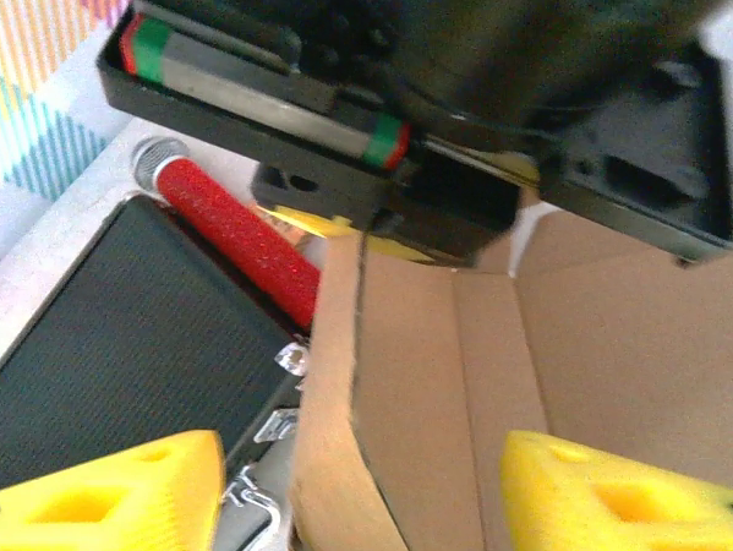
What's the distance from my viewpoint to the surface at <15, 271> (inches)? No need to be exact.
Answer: 19 in
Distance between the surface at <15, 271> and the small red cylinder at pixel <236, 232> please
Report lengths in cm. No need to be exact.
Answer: 29 cm
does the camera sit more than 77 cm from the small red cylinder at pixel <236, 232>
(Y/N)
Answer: N
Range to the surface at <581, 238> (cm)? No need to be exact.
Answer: 30 cm
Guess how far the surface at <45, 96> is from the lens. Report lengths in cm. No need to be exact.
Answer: 41 cm
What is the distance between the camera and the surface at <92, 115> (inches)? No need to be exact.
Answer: 18 in
